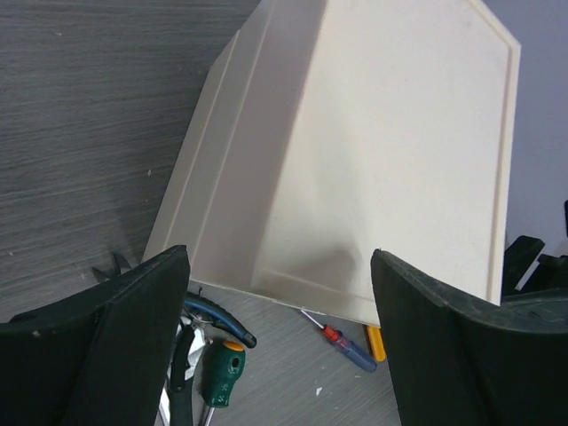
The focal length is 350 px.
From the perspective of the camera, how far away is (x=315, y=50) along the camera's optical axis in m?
0.157

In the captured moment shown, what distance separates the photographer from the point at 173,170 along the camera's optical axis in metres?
0.349

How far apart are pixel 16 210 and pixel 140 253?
0.104 m

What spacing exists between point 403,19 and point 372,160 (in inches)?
3.53

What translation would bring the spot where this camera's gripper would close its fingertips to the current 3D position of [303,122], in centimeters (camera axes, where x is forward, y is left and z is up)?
(0.0, -1.1, 5.7)

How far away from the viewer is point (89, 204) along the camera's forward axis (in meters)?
0.312

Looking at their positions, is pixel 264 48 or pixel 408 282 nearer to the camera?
pixel 408 282

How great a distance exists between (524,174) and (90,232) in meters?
0.764

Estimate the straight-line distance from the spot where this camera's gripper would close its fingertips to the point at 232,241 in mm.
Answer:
23

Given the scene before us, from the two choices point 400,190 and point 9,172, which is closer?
point 400,190

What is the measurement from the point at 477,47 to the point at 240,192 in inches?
7.60

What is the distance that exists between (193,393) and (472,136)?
33.5 centimetres

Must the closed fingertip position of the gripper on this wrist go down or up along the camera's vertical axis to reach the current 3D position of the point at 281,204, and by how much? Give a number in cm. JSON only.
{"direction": "up", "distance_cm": 2.1}

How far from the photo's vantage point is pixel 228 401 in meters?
0.341

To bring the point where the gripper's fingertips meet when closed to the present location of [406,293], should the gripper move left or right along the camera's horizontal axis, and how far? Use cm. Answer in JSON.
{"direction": "right", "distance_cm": 4.0}

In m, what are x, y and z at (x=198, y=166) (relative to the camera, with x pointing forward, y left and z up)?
(0.264, 0.065, 0.036)

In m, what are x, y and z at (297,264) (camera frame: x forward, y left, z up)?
(0.141, -0.005, -0.020)

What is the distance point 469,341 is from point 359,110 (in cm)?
12.2

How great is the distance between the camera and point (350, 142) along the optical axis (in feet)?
0.532

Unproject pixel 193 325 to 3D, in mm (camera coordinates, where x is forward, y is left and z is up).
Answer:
(343, 89, -110)

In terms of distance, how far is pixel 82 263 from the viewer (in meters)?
0.306

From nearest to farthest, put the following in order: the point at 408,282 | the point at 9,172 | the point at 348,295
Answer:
the point at 408,282 < the point at 348,295 < the point at 9,172

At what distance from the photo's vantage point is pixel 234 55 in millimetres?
292

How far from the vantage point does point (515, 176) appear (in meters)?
0.705

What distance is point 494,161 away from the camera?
0.752 ft

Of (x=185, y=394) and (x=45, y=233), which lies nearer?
(x=45, y=233)

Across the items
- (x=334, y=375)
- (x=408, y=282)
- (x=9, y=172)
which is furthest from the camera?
(x=334, y=375)
